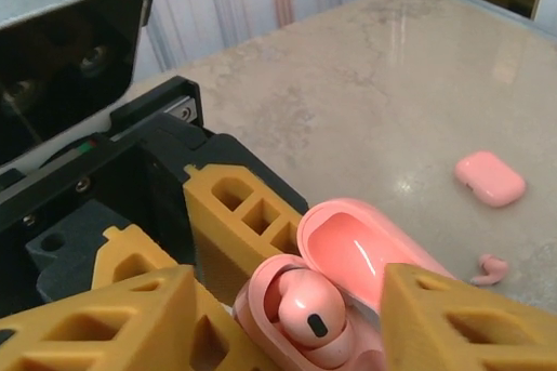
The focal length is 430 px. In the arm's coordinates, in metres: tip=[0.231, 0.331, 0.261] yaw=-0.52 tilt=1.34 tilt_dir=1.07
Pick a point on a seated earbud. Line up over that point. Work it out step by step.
Seated earbud: at (310, 312)
Going straight down, the gripper lands at: (291, 292)
Offset right in the image: about 0.005 m
Offset up in the image: about -0.004 m
Image right, in the arm's axes = (cos(yaw), sin(yaw)) = (cos(-0.52), sin(-0.52)) = (0.868, -0.497)
Image up, in the arm's axes = (-sin(yaw), cos(yaw)) = (0.497, 0.868)
Move = offset right * image right + offset up * image up = 0.005 * (0.868, -0.497) + (-0.004) * (0.497, 0.868) = (0.002, -0.006) m
Target = tip + move = (0.231, 0.331) + (0.002, -0.006) = (0.233, 0.325) m
Length of the move = sqrt(0.002^2 + (-0.006)^2) = 0.006 m
Lined up already (within 0.02 m)? 0.006 < 0.02, so yes
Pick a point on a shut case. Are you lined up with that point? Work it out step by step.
Shut case: at (491, 177)
Going straight down, the gripper lands at: (291, 292)
Offset right in the image: about 0.163 m
Offset up in the image: about 0.224 m
Image right, in the arm's axes = (cos(yaw), sin(yaw)) = (cos(-0.52), sin(-0.52)) = (0.868, -0.497)
Image up, in the arm's axes = (-sin(yaw), cos(yaw)) = (0.497, 0.868)
Move = offset right * image right + offset up * image up = 0.163 * (0.868, -0.497) + 0.224 * (0.497, 0.868) = (0.253, 0.113) m
Target = tip + move = (0.231, 0.331) + (0.253, 0.113) = (0.484, 0.444) m
Length of the move = sqrt(0.253^2 + 0.113^2) = 0.277 m
Lined up (within 0.02 m)? 0.277 >= 0.02, so no
